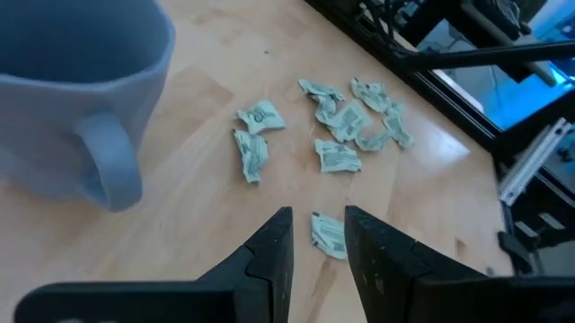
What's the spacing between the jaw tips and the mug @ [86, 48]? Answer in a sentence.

Distance from the claw tips to the mug @ [86, 48] is estimated at 15.0 cm.

